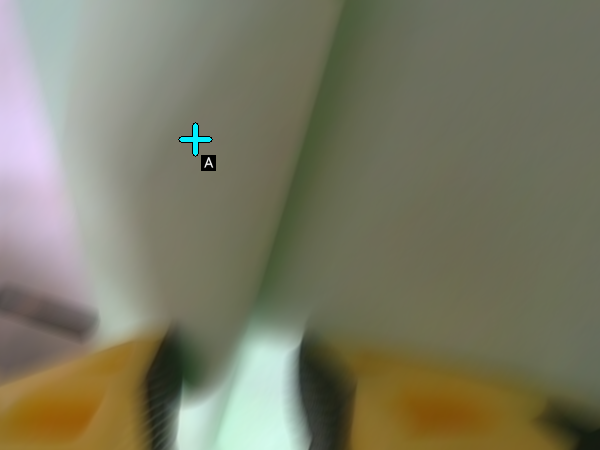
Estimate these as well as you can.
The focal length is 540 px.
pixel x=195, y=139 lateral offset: 0.8 cm left
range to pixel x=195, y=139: 8.6 cm
